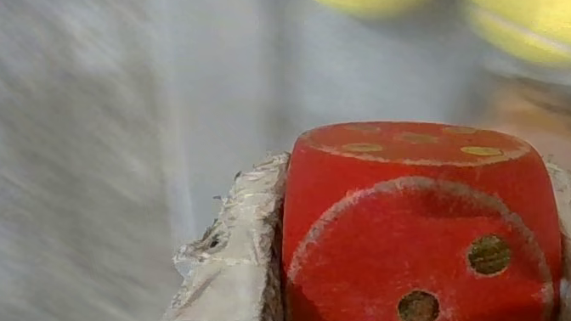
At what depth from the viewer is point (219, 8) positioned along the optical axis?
10.31 inches

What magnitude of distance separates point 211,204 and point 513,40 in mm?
180

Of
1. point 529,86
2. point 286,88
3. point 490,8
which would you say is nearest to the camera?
point 490,8

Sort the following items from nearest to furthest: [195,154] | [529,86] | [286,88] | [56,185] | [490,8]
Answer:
[490,8], [529,86], [286,88], [195,154], [56,185]

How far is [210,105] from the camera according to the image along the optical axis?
0.283m

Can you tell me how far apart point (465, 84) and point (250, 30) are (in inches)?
3.99

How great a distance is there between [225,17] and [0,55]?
12.8 cm

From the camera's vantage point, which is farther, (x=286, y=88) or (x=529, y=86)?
(x=286, y=88)

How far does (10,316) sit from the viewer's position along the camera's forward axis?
0.391 meters

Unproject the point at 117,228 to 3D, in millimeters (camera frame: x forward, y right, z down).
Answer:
(332, -96, 40)

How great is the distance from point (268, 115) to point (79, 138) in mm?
110

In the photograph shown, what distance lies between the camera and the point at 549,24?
6.73 inches

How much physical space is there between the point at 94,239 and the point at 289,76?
0.537 feet

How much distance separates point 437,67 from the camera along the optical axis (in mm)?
241

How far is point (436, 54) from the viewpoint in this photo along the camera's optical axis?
0.782ft

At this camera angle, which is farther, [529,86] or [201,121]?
[201,121]

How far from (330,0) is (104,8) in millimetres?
128

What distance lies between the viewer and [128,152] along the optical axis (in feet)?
1.011

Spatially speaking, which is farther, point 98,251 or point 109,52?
point 98,251

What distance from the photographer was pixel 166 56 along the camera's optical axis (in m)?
0.280

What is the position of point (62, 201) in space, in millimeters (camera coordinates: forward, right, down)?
(336, -128, 25)

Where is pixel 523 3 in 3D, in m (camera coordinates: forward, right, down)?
(0.173, 0.077, -0.051)

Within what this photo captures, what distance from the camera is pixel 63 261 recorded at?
14.01 inches
